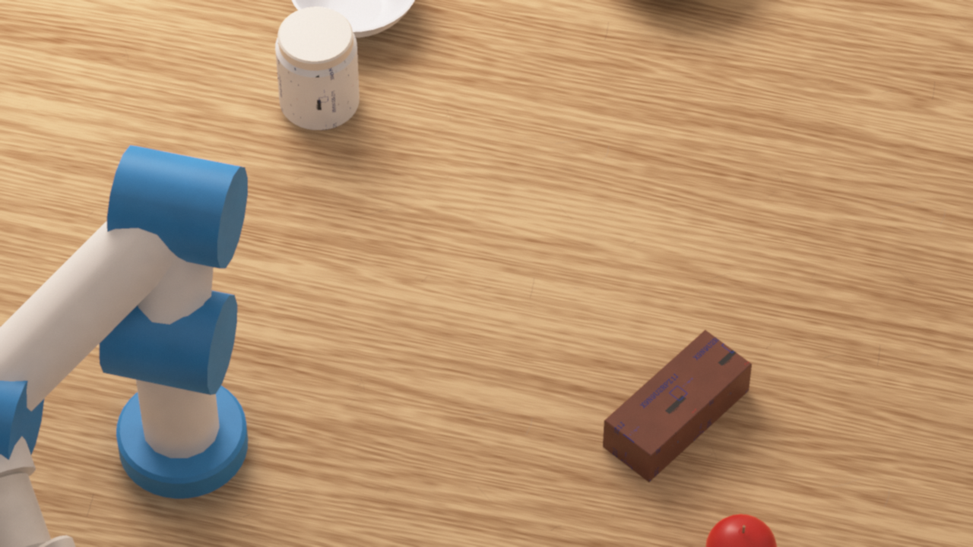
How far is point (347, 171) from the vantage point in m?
3.426

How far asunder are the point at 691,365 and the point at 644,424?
86 mm

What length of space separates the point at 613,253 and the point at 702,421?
0.797 ft

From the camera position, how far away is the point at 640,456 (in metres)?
3.169

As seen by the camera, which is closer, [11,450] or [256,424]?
[11,450]

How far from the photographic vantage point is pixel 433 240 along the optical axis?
3.371 m

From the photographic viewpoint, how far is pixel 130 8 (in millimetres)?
3563

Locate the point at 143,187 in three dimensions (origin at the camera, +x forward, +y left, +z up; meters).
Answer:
(2.957, 0.313, 0.079)

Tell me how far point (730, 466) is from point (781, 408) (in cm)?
8.9

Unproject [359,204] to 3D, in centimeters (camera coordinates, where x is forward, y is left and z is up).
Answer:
(339.9, 13.3, 7.2)

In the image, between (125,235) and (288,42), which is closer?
(125,235)

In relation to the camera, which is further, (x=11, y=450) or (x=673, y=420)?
(x=673, y=420)

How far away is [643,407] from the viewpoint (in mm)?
3186

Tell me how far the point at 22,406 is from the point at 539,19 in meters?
0.861

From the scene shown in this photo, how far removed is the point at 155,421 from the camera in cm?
312.3

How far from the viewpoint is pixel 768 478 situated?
10.479 ft

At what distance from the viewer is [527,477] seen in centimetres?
319.4

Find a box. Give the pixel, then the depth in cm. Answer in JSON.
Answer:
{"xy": [676, 406], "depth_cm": 318.7}
